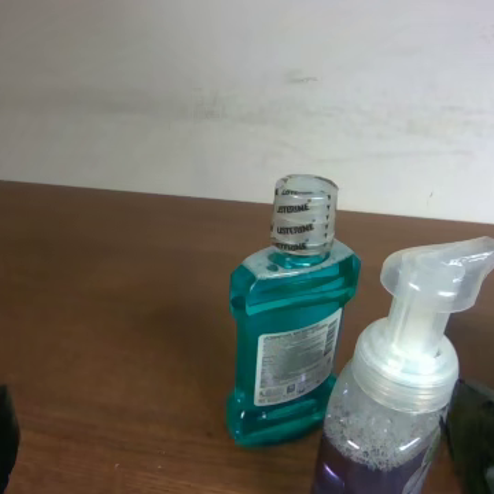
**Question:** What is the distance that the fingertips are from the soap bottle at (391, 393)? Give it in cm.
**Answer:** Estimated at 10.2 centimetres.

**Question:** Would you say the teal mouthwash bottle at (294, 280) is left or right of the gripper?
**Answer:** From what I can see, right.

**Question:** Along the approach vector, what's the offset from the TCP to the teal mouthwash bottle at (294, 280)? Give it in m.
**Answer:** Roughly 0.125 metres.

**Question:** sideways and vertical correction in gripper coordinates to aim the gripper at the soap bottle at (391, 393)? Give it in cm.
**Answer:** Move 6.1 centimetres right and 5.5 centimetres down.

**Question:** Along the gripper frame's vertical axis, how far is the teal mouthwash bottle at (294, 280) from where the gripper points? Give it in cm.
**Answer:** You'd move 4.2 centimetres down.

